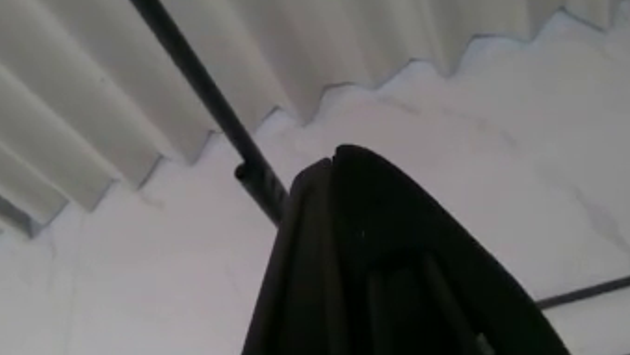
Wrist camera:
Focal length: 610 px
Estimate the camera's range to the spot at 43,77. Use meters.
Somewhere near 1.43 meters.
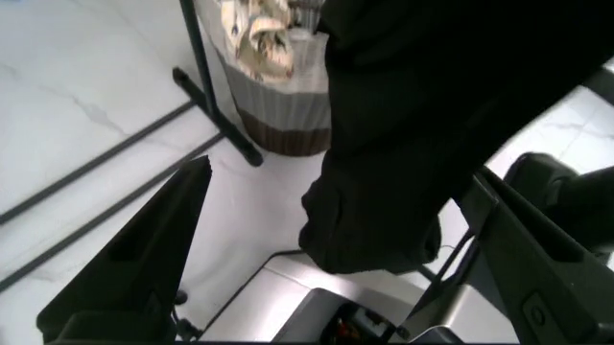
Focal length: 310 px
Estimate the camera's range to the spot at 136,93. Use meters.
Somewhere near 0.93 meters.
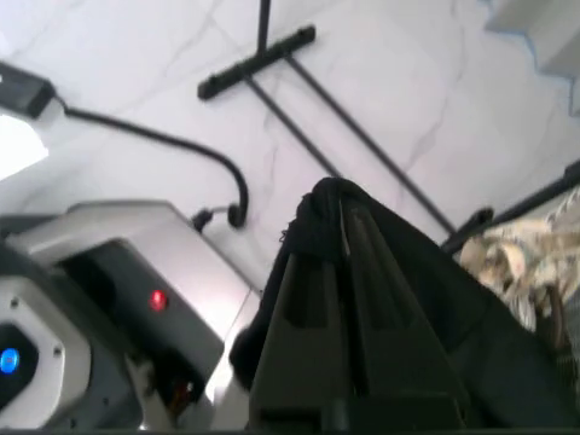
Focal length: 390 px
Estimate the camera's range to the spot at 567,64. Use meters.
Somewhere near 1.17 meters.
